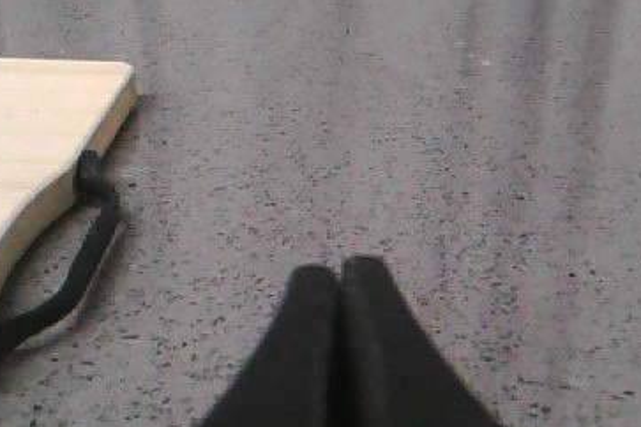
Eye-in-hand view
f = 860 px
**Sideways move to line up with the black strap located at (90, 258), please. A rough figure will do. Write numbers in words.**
Left by eight centimetres

